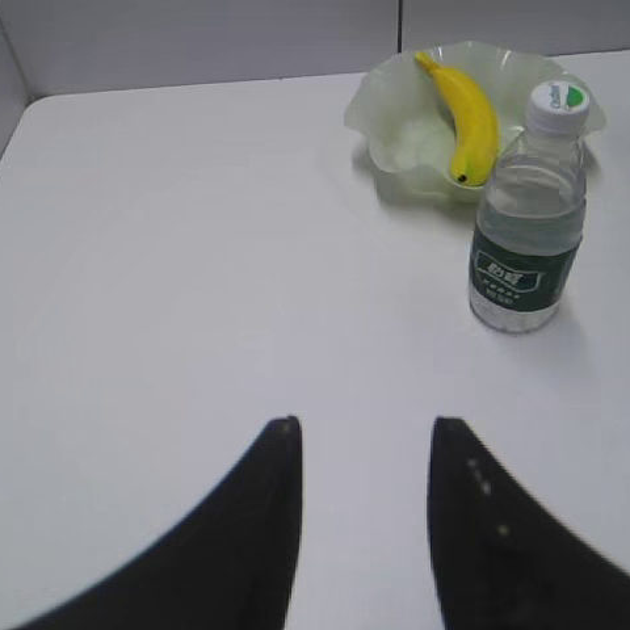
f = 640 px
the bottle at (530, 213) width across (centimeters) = 5.9
